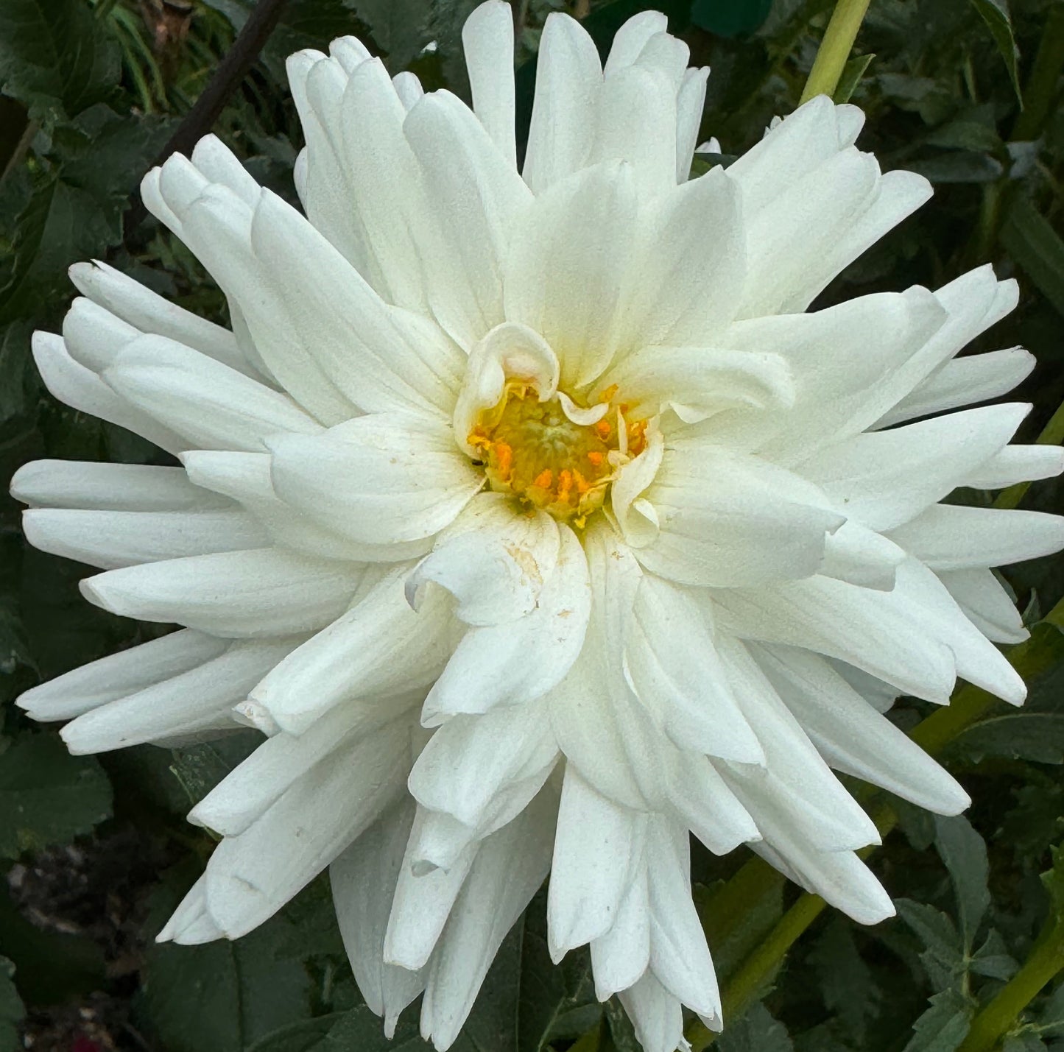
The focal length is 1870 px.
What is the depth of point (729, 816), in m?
0.226
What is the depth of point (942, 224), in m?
0.374
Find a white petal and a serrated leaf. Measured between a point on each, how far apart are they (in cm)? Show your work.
White petal: at (230, 592), depth ≈ 22.9 cm
Serrated leaf: at (219, 984), depth ≈ 34.1 cm
Gap across the image ≈ 7.8 cm
Depth gap = 34.1 - 22.9 = 11.2 cm
Straight-line distance = √(gap across the image² + depth gap²) = √(7.8² + 11.2²) = 13.6 cm
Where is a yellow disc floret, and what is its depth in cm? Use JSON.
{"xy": [554, 450], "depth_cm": 24.9}
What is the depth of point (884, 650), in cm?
22.9
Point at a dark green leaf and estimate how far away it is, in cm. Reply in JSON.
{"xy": [965, 870], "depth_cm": 30.5}
